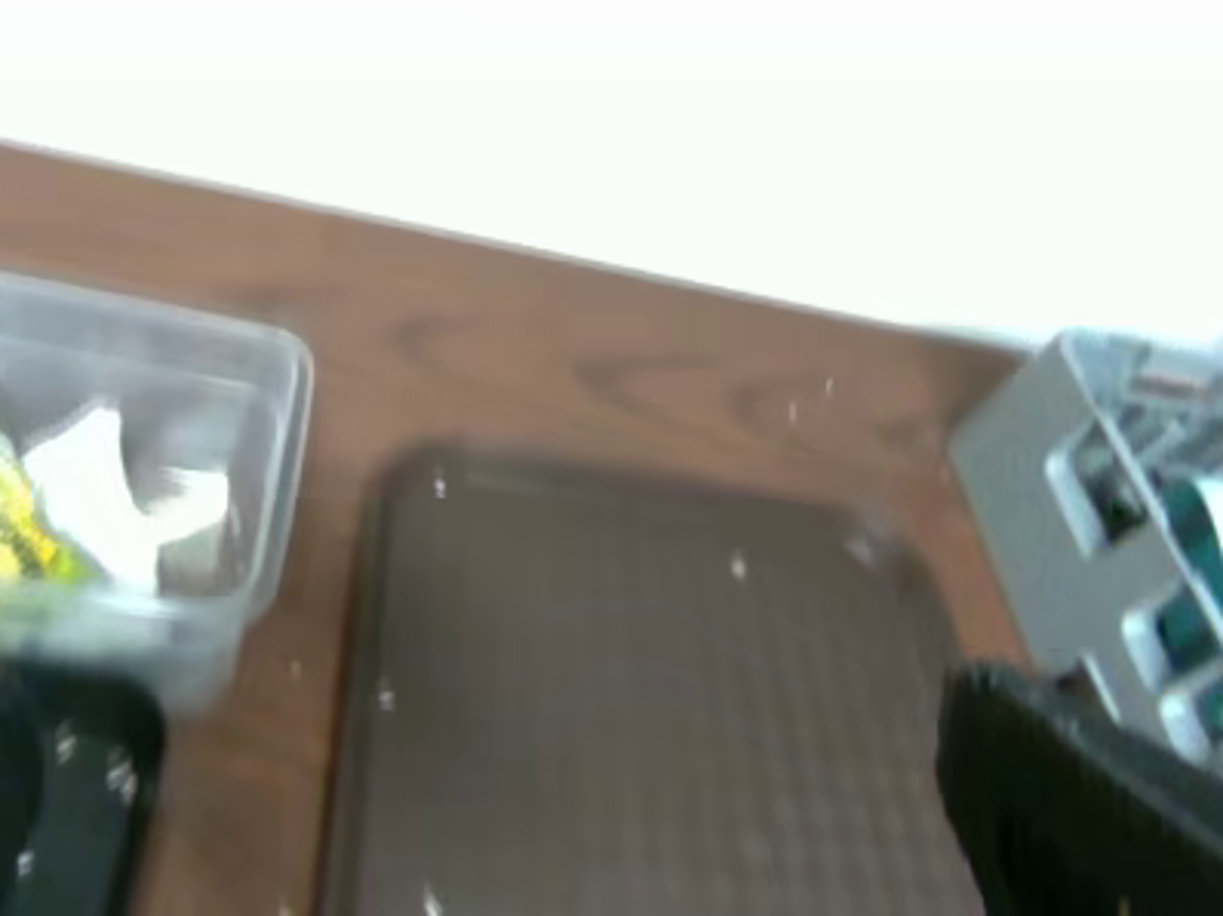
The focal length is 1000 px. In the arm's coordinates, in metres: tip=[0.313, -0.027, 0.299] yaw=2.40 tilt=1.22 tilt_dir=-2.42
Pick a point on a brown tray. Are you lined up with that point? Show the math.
Brown tray: at (652, 650)
Going straight down, the gripper lands: below the picture
Gap right in the picture ≈ 0.172 m
Gap up in the picture ≈ 0.175 m
Picture right, in the arm's axes = (cos(yaw), sin(yaw)) = (cos(2.40), sin(2.40)) = (-0.737, 0.675)
Picture up, in the arm's axes = (-sin(yaw), cos(yaw)) = (-0.675, -0.737)
Move = gap right · picture right + gap up · picture up = 0.172 · (-0.737, 0.675) + 0.175 · (-0.675, -0.737) = (-0.245, -0.013) m
New position = tip + move = (0.313, -0.027) + (-0.245, -0.013) = (0.068, -0.040) m
Distance to move = √((-0.245)² + (-0.013)²) = 0.245 m
Lined up (within 0.02 m)? 0.245 ≥ 0.02, so no
